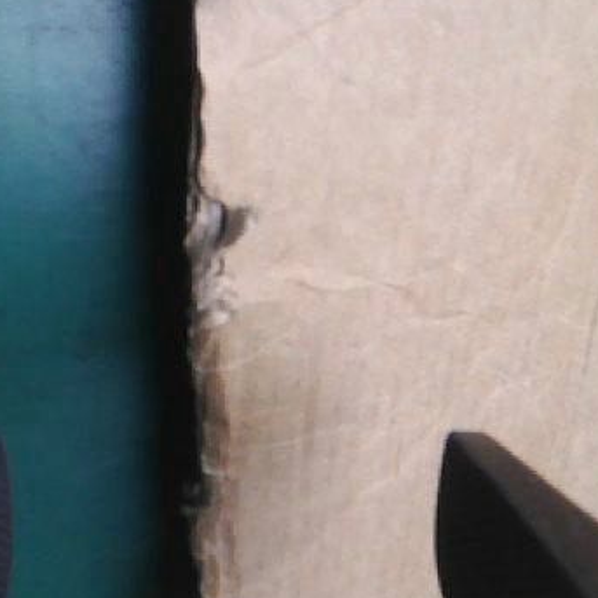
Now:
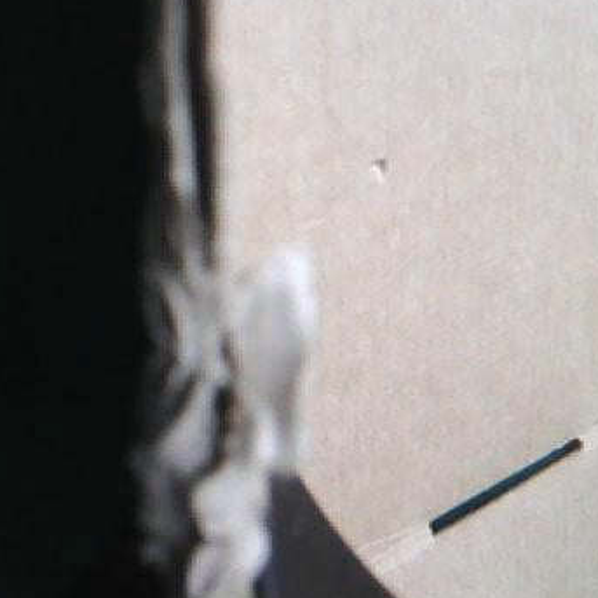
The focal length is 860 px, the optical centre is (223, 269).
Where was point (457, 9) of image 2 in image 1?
out of view
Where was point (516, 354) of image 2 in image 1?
out of view
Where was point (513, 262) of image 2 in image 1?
out of view
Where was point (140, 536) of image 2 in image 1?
on the gripper
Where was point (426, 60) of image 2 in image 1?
out of view
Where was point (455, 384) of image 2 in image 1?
out of view
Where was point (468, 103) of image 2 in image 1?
out of view
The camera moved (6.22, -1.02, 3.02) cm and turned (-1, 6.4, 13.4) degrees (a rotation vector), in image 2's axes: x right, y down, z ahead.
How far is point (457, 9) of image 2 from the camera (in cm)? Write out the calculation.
In image 1: out of view, so can't triangulate
Depth ≈ 18.5 cm
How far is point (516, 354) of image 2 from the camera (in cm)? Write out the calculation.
In image 1: out of view, so can't triangulate
Depth ≈ 22.4 cm
